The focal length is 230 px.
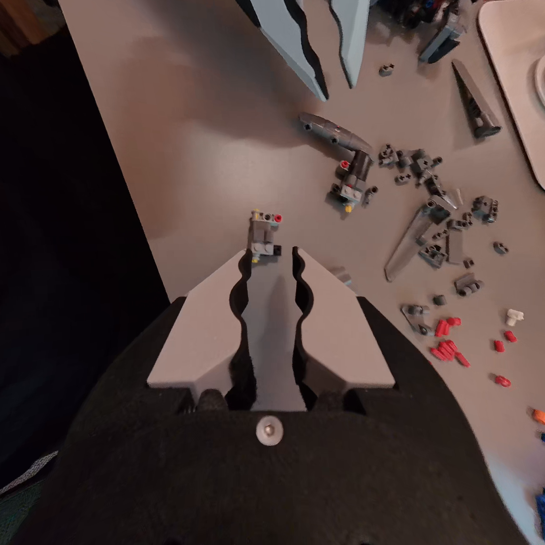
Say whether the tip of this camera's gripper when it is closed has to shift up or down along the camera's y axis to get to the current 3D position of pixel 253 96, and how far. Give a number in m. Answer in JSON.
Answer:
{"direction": "up", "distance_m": 0.128}

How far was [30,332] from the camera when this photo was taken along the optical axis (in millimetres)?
165

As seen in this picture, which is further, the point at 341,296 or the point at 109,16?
the point at 109,16

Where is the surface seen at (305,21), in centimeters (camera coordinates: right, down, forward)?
(2.1, -15.9, 14.5)

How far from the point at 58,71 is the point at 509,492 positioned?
2.066 feet

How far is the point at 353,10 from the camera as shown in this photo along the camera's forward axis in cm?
13.0

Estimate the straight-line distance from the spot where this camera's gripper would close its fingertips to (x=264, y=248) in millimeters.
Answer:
12

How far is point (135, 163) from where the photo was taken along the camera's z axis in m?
0.16

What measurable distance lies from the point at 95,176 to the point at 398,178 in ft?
0.83

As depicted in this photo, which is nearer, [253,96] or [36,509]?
[36,509]

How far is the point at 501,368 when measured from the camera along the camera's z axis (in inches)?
8.44

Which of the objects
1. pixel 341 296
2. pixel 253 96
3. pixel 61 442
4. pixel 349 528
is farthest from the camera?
pixel 61 442

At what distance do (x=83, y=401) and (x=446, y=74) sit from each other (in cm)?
50.8

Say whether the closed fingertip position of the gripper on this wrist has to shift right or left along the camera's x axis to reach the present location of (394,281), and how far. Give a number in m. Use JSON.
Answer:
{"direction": "right", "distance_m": 0.106}

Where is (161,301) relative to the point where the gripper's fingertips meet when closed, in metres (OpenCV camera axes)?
(-0.120, 0.047, 0.094)

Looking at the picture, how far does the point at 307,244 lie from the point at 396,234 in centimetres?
8.5

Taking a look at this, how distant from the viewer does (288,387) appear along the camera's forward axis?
6.70 inches

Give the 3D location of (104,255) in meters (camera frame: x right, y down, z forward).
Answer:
(-0.139, -0.014, 0.189)

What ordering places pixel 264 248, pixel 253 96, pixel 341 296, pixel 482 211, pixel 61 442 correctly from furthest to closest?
pixel 61 442, pixel 482 211, pixel 253 96, pixel 264 248, pixel 341 296

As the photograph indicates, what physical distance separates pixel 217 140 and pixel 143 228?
8.7 centimetres

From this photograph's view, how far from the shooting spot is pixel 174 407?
0.06 metres

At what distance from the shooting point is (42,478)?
0.770ft

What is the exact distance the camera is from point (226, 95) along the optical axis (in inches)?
7.09

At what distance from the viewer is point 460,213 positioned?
0.725ft

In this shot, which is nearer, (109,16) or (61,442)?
(109,16)

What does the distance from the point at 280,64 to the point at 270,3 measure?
0.200ft

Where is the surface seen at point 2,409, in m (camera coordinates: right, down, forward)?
(-0.197, 0.100, 0.167)
